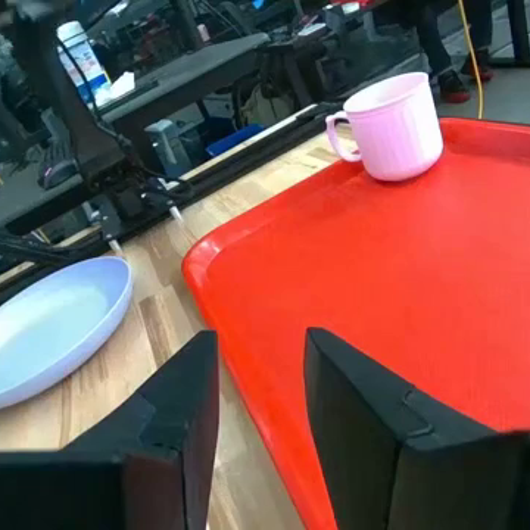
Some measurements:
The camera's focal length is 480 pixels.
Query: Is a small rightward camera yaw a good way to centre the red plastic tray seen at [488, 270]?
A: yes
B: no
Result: A
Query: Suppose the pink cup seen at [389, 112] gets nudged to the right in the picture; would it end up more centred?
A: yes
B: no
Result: B
